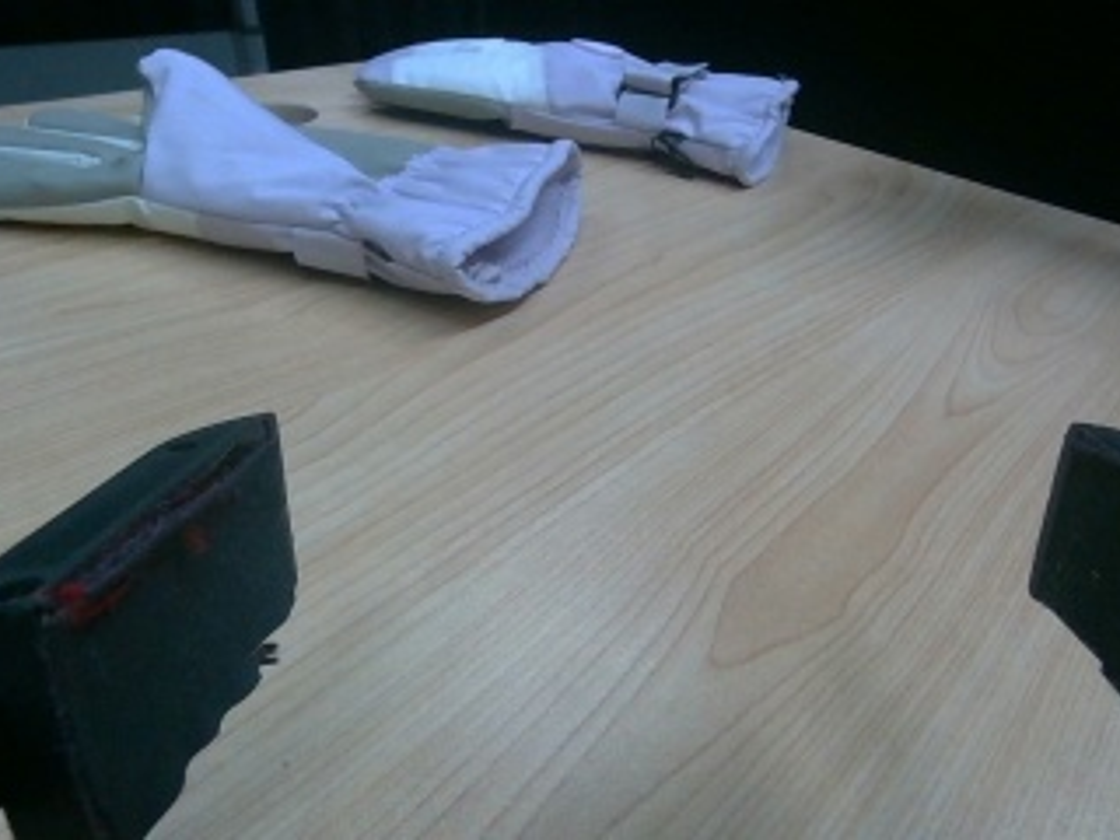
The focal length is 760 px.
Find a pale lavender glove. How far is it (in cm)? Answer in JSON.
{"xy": [579, 92], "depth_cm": 39.4}
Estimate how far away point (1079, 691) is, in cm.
15.6
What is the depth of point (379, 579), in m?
0.17
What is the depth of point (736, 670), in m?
0.15
